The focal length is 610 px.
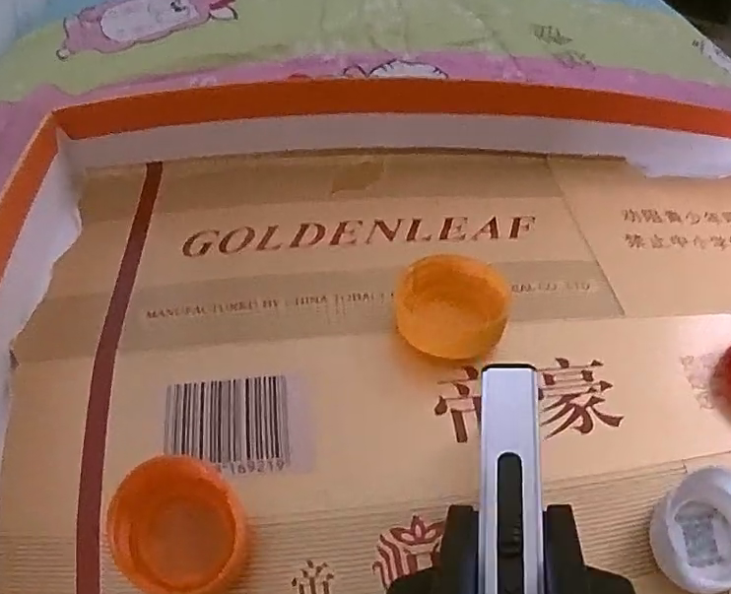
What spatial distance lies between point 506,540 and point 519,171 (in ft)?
0.49

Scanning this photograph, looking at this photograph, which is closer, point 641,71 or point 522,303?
point 522,303

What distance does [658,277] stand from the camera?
0.18 meters

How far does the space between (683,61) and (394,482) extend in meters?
0.33

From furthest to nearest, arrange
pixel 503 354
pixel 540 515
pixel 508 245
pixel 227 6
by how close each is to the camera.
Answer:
pixel 227 6 → pixel 508 245 → pixel 503 354 → pixel 540 515

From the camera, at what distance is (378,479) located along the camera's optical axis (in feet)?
0.44

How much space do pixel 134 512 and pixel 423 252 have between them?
0.11m

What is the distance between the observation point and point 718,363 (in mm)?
157

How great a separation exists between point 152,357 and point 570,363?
0.374 ft

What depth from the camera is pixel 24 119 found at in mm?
255

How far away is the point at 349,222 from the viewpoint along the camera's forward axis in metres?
0.20

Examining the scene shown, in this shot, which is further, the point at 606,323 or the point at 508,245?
the point at 508,245

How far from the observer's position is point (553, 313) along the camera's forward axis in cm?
16.9

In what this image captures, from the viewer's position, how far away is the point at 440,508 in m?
0.13

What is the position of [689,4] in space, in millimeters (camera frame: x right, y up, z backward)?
(1083, 1106, -1783)

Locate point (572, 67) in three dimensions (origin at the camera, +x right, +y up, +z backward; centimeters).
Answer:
(10.4, 12.6, -29.5)

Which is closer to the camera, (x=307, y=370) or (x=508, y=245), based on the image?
(x=307, y=370)

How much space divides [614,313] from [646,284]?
21 mm

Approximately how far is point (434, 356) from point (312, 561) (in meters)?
0.06

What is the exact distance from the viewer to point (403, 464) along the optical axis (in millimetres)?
137

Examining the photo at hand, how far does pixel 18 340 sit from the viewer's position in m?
0.16

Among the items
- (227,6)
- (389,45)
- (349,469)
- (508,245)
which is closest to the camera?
(349,469)

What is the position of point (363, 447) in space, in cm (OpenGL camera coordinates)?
(-0.1, -3.5, -14.0)
